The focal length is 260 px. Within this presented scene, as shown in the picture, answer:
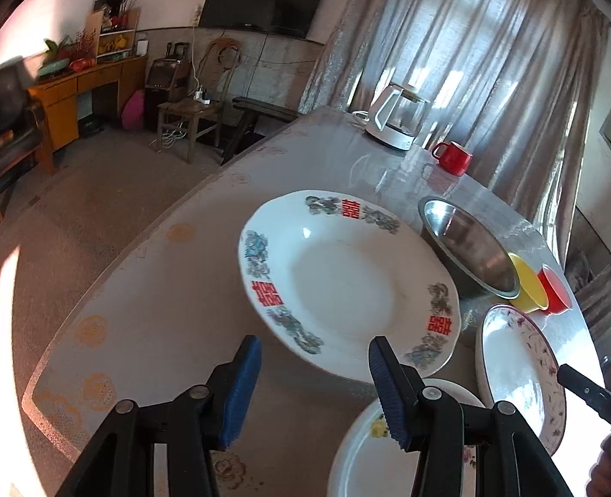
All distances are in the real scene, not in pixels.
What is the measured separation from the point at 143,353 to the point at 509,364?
35.9 cm

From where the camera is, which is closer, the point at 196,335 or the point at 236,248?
the point at 196,335

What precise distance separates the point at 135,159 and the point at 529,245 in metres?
2.288

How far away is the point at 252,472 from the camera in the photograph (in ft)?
0.360

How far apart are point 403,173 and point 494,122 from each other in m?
1.569

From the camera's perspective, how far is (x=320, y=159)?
0.424 metres

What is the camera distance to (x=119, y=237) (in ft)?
3.667

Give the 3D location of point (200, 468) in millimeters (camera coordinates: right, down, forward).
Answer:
(-25, 49, 41)

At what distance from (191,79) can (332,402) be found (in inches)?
95.75

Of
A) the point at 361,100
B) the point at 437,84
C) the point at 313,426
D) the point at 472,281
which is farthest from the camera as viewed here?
the point at 361,100

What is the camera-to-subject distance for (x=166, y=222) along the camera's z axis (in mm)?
230

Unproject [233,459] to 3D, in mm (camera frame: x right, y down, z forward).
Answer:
(-43, 121, 113)

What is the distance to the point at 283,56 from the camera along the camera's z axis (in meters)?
1.603

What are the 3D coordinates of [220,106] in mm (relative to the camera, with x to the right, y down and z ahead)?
(-673, -1133, 1810)

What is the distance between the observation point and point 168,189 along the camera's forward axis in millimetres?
1471

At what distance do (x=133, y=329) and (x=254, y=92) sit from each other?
84.82 inches

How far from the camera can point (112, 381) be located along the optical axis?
120mm

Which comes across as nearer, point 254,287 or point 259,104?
point 254,287

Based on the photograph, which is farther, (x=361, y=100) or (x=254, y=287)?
(x=361, y=100)

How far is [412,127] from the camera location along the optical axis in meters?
1.593

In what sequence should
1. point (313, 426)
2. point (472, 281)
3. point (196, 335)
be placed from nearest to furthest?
point (313, 426), point (196, 335), point (472, 281)

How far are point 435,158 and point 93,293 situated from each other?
869 mm

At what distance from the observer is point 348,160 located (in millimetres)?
460
